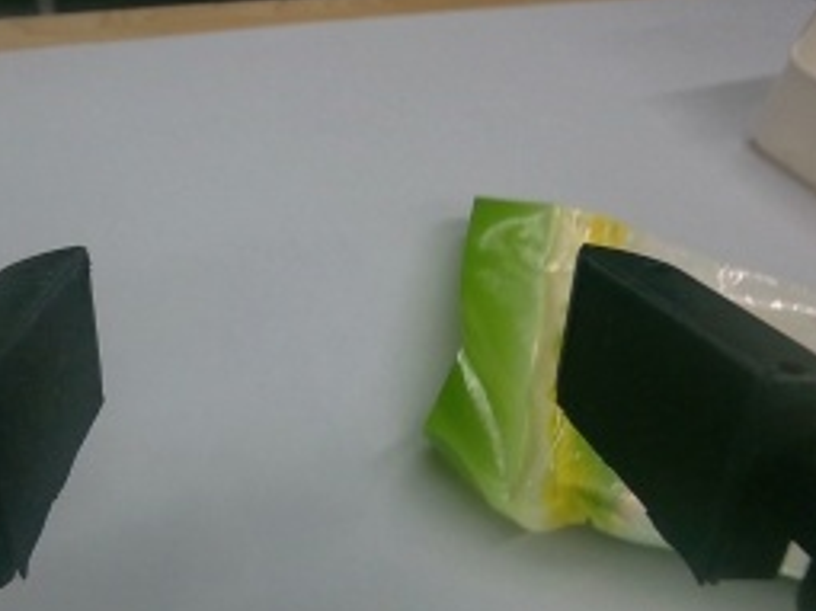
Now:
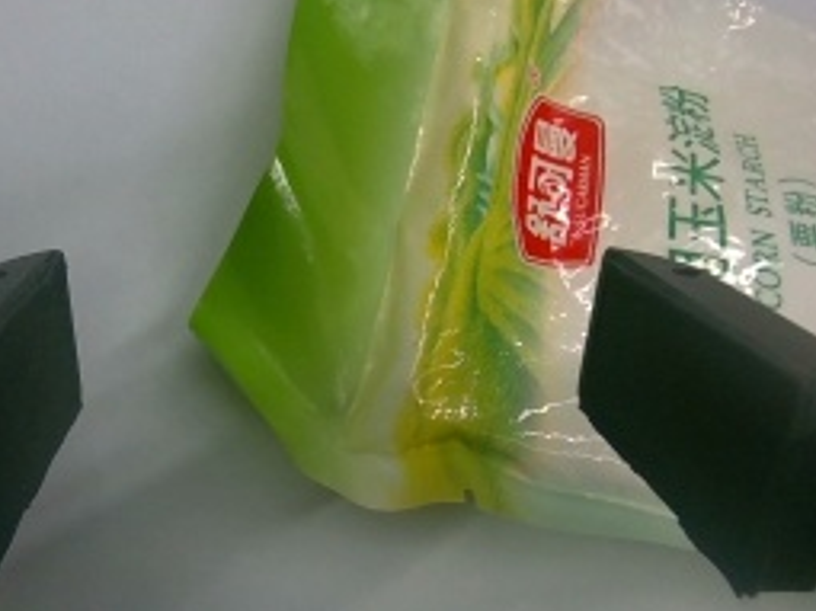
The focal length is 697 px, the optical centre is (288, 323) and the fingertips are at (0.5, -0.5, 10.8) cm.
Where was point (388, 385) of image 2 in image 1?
[539, 463]
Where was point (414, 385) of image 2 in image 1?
[551, 466]
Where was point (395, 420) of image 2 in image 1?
[540, 483]
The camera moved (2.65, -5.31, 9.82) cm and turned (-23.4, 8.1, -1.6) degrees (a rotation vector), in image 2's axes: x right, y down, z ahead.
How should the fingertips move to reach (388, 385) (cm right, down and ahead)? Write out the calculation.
Same point in image 1: (539, 463)
Lens distortion: small
Without the rotation = (539, 463) rotated by (23.4, -8.1, 1.6) degrees = (432, 179)
Shift in y = 179 - 385 = -206 px
Pixels from centre = 179 - 323 = -144 px
Depth = (focal length · move down - pixels from centre · move ahead) / shift = (697 · (-5.31) - (-144) · 9.82) / (-206) = (-3701.07 - (-1414.08)) / (-206) = -2286.99 / (-206) = 11.1 cm
Right of the camera = (x - centre x) · depth / focal length = (388 - 288) · 11.1 / 697 = 1.6 cm
Down from the camera = (y - centre y) · depth / focal length = (385 - 323) · 11.1 / 697 = 1.0 cm
Offset = (right, down, depth) - fingertips = (1.6, 1.0, 11.1) - (0.5, -0.5, 10.8) = (1.1, 1.5, 0.3) cm
Would the fingertips close on that exact spot? maybe
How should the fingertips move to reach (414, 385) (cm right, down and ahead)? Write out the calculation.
Same point in image 1: (551, 466)
Lens distortion: small
Without the rotation = (551, 466) rotated by (23.4, -8.1, 1.6) degrees = (442, 183)
Shift in y = 183 - 385 = -202 px
Pixels from centre = 183 - 323 = -140 px
Depth = (focal length · move down - pixels from centre · move ahead) / shift = (697 · (-5.31) - (-140) · 9.82) / (-202) = (-3701.07 - (-1374.8)) / (-202) = -2326.27 / (-202) = 11.5 cm
Right of the camera = (x - centre x) · depth / focal length = (414 - 288) · 11.5 / 697 = 2.1 cm
Down from the camera = (y - centre y) · depth / focal length = (385 - 323) · 11.5 / 697 = 1.0 cm
Offset = (right, down, depth) - fingertips = (2.1, 1.0, 11.5) - (0.5, -0.5, 10.8) = (1.6, 1.5, 0.7) cm
Would the fingertips close on that exact spot? maybe
